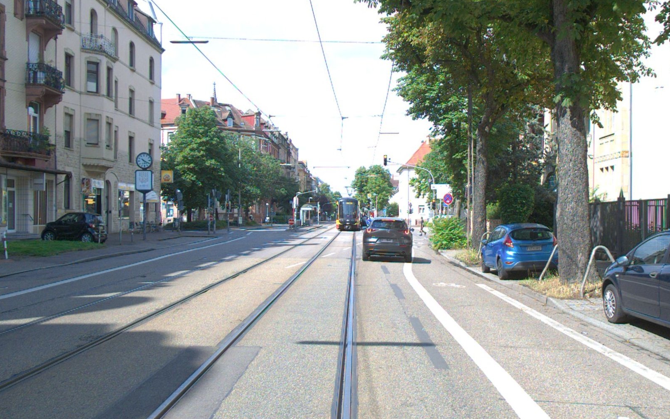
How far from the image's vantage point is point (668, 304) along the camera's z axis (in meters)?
8.85

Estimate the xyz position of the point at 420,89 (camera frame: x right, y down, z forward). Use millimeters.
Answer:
(4248, -5642, 33475)

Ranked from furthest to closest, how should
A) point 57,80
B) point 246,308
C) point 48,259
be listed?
point 57,80
point 48,259
point 246,308

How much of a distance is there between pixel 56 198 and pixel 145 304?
30283mm

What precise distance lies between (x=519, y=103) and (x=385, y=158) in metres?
31.8

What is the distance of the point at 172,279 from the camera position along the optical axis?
1673cm

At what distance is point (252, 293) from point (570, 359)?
7.32 metres

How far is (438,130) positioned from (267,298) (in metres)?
23.0

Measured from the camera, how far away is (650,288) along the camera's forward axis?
30.0 feet

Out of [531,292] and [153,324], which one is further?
[531,292]

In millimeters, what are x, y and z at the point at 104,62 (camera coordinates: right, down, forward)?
(-14661, -8891, 44064)

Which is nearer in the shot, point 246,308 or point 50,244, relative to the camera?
point 246,308

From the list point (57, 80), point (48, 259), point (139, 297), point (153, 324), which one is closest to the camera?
point (153, 324)

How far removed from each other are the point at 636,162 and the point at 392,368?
3443 cm

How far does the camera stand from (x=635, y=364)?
295 inches

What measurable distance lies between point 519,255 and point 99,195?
35.0 m

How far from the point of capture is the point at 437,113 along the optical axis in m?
36.8

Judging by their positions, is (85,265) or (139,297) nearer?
(139,297)

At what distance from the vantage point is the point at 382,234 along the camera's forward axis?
23.5 m

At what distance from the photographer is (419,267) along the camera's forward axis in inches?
861

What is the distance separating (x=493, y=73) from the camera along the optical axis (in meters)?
23.7

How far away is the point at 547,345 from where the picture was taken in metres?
8.62

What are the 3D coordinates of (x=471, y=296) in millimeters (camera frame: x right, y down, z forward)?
(2828, 1715, 13884)
